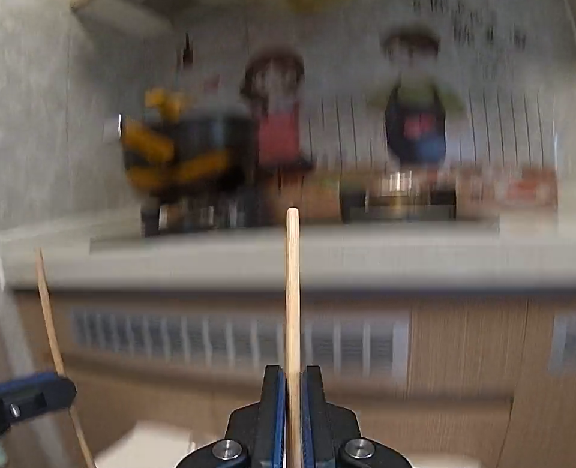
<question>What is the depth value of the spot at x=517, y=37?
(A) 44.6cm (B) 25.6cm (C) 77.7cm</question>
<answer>C</answer>
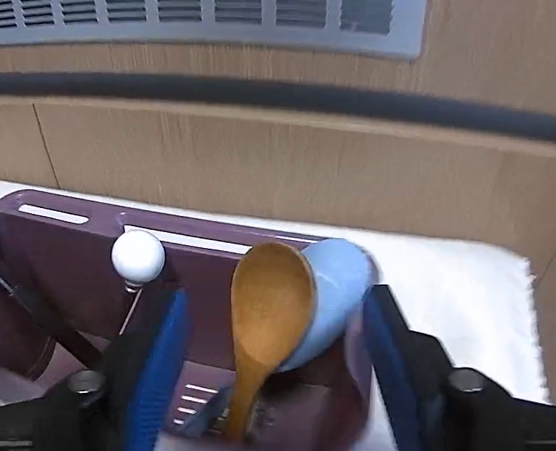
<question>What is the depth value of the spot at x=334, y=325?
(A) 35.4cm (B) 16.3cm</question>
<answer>B</answer>
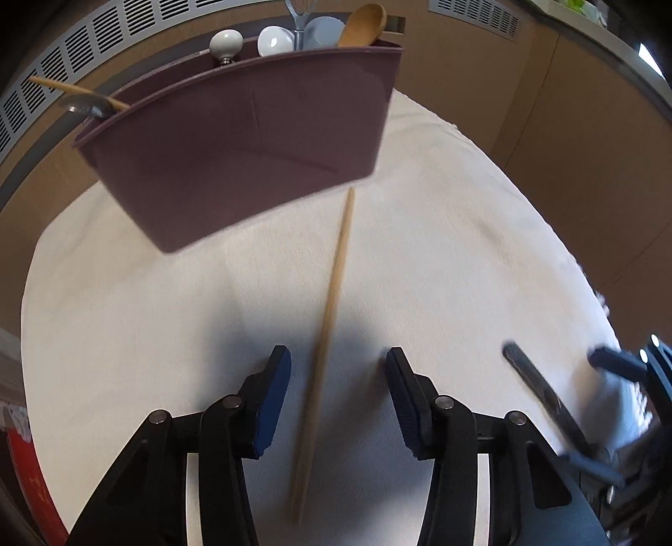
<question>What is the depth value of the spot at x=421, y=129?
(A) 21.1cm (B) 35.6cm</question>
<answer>A</answer>
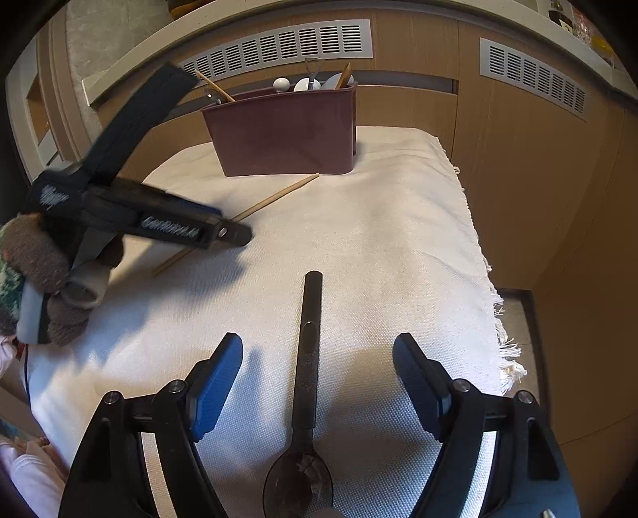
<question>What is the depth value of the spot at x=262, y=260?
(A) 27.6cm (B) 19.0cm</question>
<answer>B</answer>
